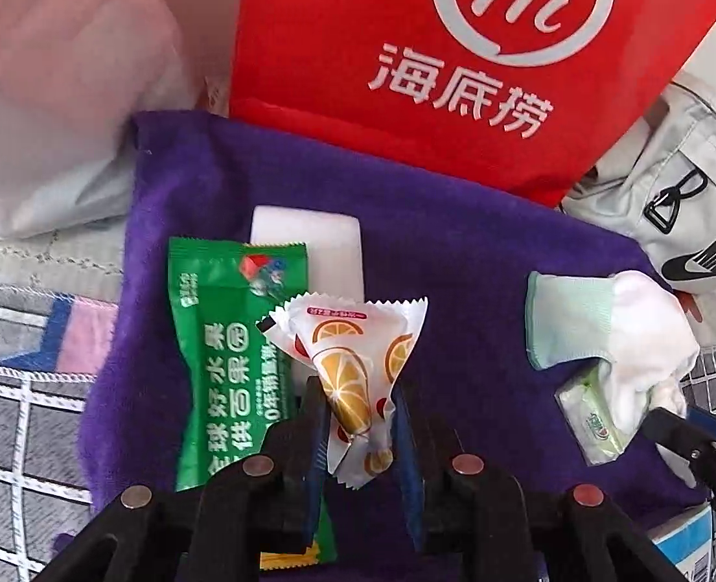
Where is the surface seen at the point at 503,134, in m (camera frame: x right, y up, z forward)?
(0.079, 0.085, 0.196)

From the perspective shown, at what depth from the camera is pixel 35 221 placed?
0.139 meters

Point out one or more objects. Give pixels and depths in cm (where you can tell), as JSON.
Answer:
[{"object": "white plastic bag", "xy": [8, 52]}, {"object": "white candy wrapper", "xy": [354, 367], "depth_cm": 11.1}, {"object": "grey Nike bag", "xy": [688, 214], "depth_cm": 23.7}, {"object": "white foam block", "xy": [334, 255], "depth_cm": 17.1}, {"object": "green snack packet", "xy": [228, 357], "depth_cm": 13.4}, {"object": "purple towel", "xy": [448, 240], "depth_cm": 23.3}]

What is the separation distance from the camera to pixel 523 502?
0.205 feet

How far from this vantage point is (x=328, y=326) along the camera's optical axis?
0.118m

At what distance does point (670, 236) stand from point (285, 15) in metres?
0.319

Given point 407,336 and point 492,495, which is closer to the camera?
point 492,495

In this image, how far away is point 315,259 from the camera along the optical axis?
167 mm

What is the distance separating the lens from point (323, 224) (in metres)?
0.176

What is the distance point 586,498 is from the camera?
6.2 centimetres

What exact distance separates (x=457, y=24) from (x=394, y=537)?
22.2cm

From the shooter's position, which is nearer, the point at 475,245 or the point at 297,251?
the point at 297,251

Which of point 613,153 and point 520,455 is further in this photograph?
point 613,153

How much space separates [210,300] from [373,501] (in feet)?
0.351

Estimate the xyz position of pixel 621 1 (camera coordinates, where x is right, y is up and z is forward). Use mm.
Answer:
(120, 131, 114)

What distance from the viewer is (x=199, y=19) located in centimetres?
15.6

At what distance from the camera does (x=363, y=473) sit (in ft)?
0.379

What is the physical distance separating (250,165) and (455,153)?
4.39 inches
